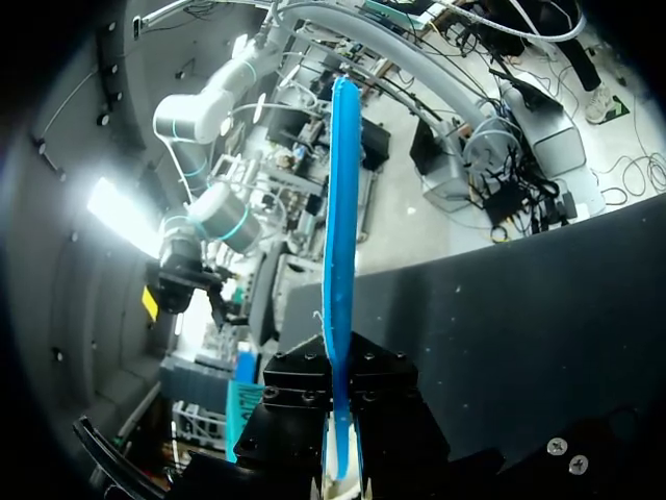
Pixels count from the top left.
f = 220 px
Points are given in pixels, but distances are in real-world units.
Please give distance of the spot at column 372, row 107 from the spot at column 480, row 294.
Approx. 3.656 m

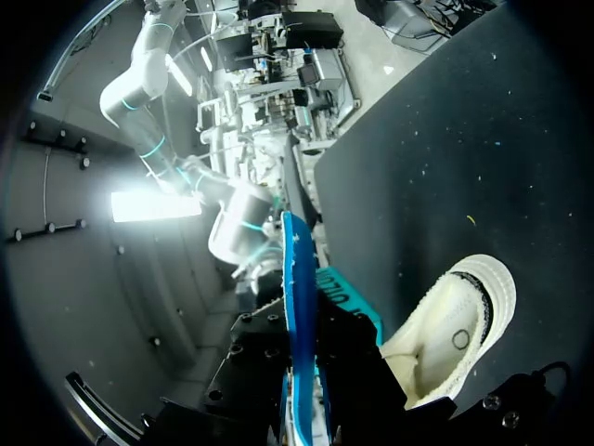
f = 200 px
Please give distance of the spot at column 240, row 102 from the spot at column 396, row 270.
Approx. 2.108 m

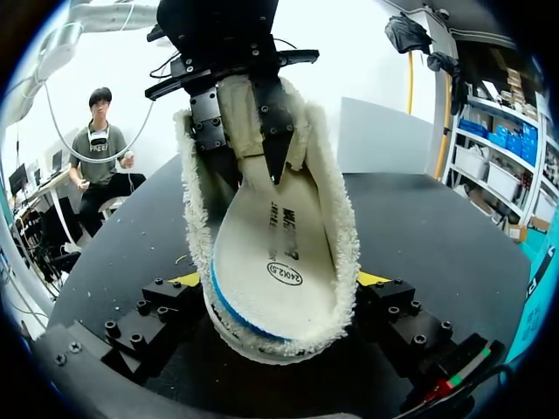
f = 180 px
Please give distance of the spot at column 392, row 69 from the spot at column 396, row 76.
Approx. 0.078 m

